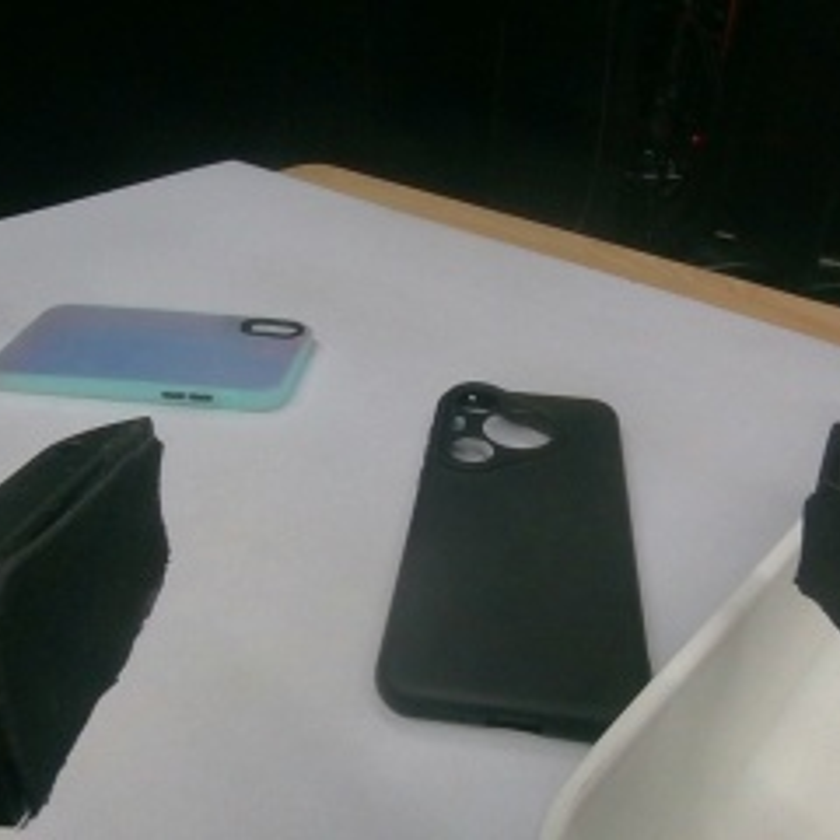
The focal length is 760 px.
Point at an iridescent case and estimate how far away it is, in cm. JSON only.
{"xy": [152, 355], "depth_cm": 37.2}
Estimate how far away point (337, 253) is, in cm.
49.8
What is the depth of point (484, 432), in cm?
31.6
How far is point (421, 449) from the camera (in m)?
0.318
